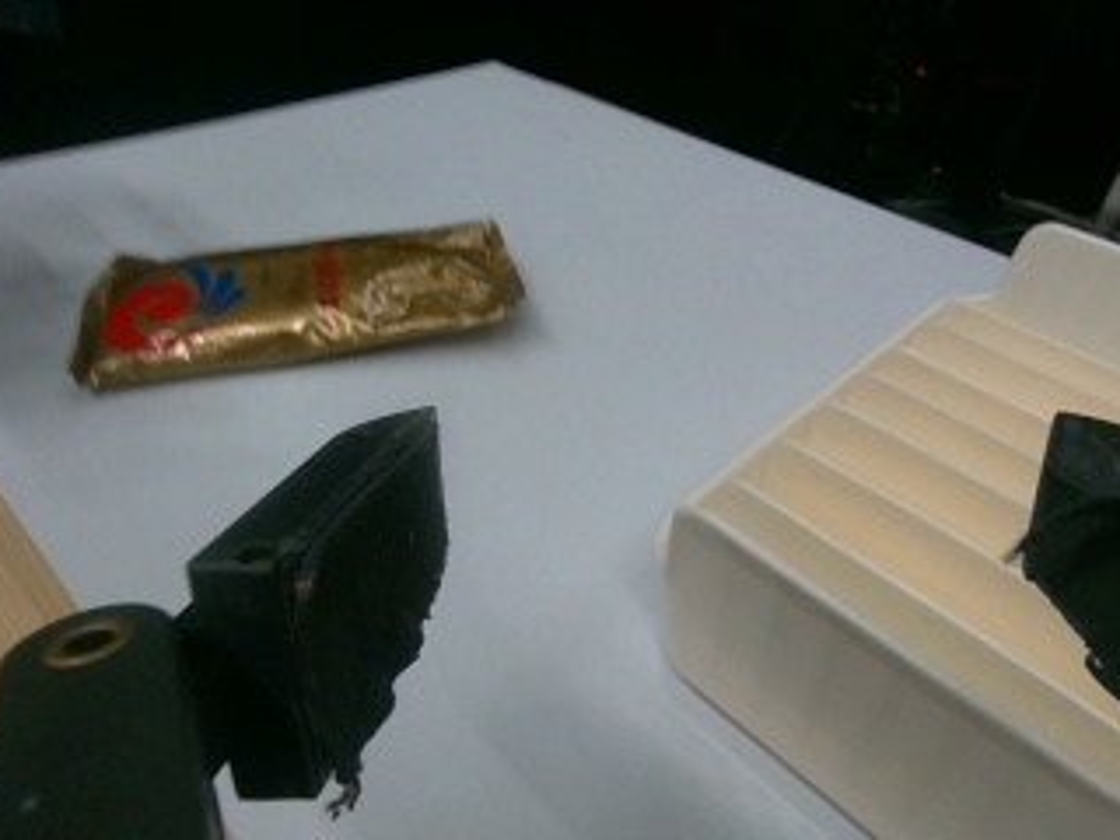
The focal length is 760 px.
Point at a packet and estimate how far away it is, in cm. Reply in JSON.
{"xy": [267, 306], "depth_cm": 34.6}
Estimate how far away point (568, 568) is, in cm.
27.5
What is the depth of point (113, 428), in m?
0.314
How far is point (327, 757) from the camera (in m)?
0.071
